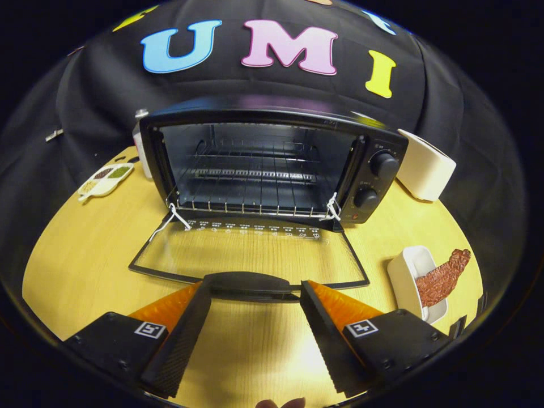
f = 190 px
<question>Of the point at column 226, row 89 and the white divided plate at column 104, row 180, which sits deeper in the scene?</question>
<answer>The point at column 226, row 89</answer>
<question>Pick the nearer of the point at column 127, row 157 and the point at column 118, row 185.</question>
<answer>The point at column 118, row 185</answer>
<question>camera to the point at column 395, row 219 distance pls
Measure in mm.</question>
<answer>Approx. 337mm</answer>
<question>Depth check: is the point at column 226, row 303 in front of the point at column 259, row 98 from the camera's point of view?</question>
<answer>Yep</answer>
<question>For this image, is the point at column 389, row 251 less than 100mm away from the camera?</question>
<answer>Nope</answer>
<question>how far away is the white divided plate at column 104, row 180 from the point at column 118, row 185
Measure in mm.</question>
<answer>Approx. 63mm</answer>
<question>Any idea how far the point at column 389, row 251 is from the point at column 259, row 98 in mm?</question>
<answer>Approx. 361mm</answer>
